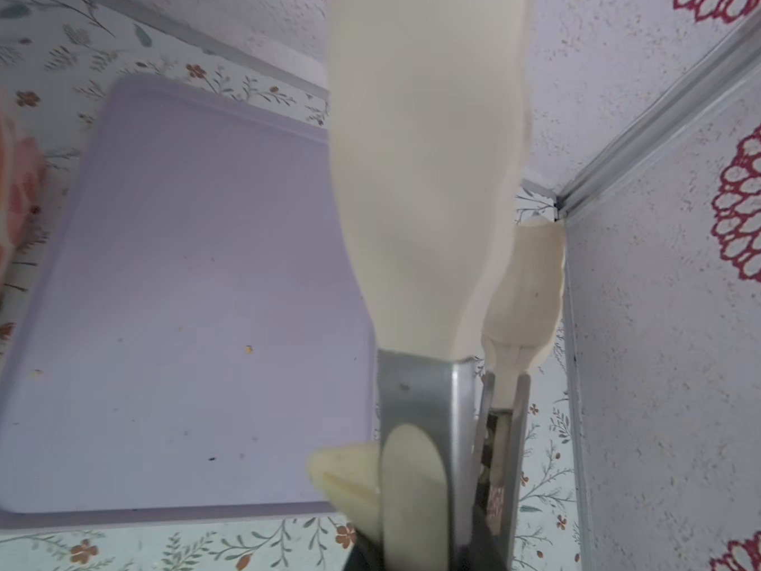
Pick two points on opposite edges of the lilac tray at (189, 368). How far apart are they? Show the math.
Physical size ≈ 38.9 cm
Edges: (141, 521), (291, 119)
Size in the image = √((291 − 141)² + (521 − 119)²) = 429 px
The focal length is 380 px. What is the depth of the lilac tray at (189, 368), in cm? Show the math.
Depth = focal length × physical size ÷ size in the image = 380 × 38.9 ÷ 429 = 34.5 cm
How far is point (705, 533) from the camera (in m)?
0.371
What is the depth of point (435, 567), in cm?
6.3
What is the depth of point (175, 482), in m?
0.287
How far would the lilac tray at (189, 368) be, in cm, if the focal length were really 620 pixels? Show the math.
Depth = focal length × physical size ÷ size in the image = 620 × 38.9 ÷ 429 = 56.2 cm
